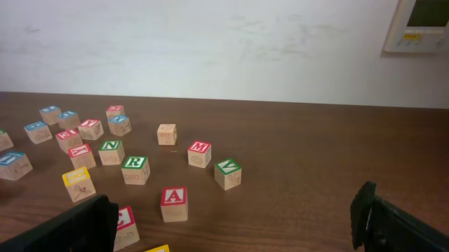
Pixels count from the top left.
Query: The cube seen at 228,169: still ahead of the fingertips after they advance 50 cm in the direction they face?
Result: no
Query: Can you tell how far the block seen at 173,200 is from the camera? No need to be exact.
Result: 28 cm
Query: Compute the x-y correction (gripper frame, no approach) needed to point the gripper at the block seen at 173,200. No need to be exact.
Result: 6 cm left; 13 cm down
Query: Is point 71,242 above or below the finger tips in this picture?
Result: below
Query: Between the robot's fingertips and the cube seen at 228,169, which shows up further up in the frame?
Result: the cube seen at 228,169
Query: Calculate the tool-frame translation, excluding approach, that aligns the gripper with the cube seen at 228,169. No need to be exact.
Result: 1 cm right; 12 cm down
